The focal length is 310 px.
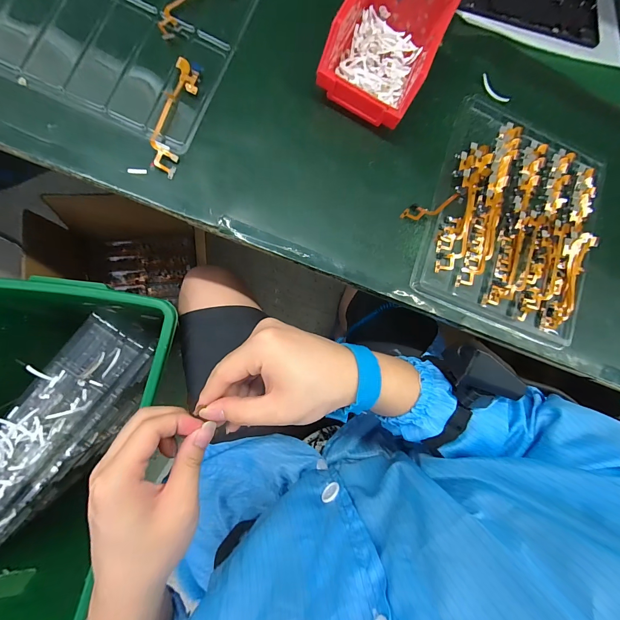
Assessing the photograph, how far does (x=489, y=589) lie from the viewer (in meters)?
0.164

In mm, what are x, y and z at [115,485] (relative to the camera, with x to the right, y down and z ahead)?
(-122, 109, 194)

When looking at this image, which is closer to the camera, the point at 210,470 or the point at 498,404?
the point at 498,404

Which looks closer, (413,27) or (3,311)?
(413,27)

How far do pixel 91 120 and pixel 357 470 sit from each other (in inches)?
17.69

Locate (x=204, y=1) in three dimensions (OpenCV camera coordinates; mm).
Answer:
(-122, -357, 360)

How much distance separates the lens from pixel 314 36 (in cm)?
37.1

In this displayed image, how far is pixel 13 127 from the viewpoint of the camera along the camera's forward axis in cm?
30.8

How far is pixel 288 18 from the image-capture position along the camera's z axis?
0.371m

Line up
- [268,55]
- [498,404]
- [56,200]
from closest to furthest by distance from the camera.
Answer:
1. [498,404]
2. [268,55]
3. [56,200]

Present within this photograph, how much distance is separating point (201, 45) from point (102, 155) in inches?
6.65

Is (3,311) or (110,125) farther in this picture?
(3,311)

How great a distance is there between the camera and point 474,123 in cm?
41.2

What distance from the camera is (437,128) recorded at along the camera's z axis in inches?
15.66

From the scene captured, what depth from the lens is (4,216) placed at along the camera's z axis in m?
0.920

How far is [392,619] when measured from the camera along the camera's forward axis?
16.6 centimetres

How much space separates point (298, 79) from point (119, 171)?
22.8 cm

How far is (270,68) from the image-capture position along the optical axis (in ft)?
1.181

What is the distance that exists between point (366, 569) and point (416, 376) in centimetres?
13.7

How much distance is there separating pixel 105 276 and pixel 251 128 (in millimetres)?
741

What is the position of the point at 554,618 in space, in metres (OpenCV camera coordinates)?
(0.115, 0.145, 0.147)

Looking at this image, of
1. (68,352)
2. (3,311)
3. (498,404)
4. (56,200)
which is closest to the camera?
(498,404)

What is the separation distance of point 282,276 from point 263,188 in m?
0.729
